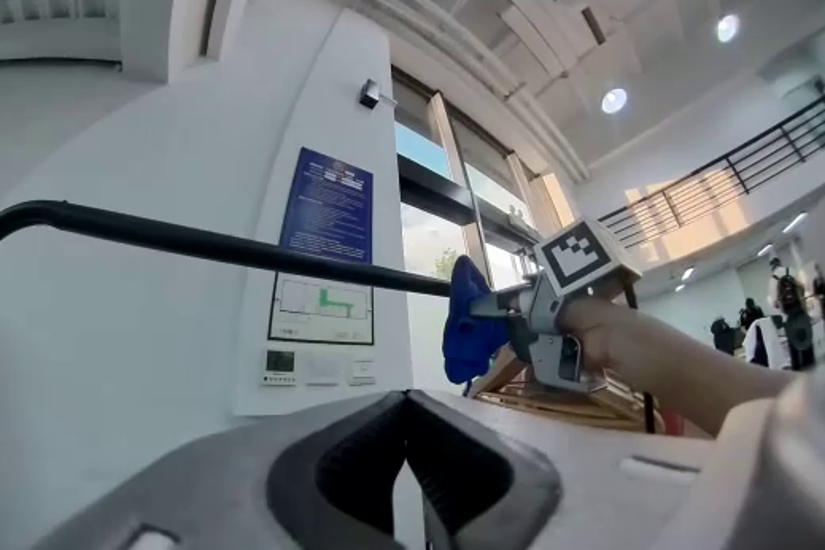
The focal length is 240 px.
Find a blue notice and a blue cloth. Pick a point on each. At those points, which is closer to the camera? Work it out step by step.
Blue notice: at (328, 220), depth ~ 73.5 cm
Blue cloth: at (472, 342), depth ~ 29.0 cm
Depths: 29.0 < 73.5
Answer: blue cloth
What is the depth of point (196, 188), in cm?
52.6
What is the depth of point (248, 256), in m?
0.191
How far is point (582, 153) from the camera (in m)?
4.149
